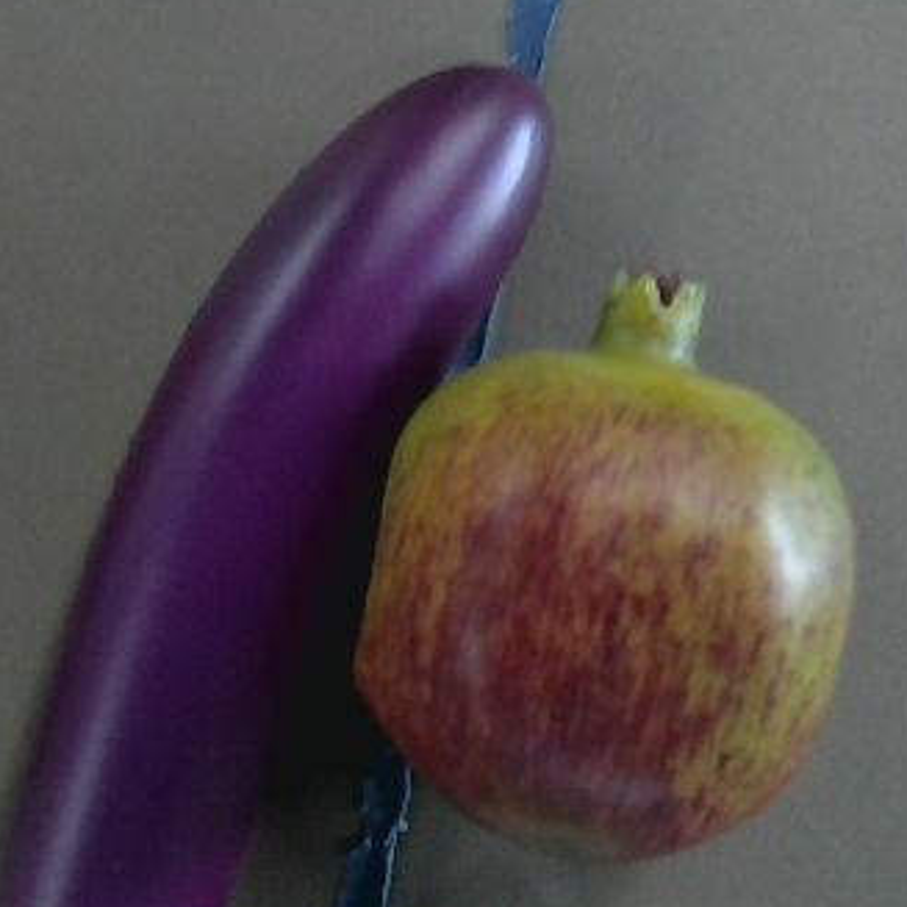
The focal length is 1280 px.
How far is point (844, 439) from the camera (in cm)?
23.8
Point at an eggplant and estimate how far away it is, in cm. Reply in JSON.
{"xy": [350, 295], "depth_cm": 20.8}
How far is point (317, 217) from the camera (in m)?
0.213
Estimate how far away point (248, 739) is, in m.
0.207
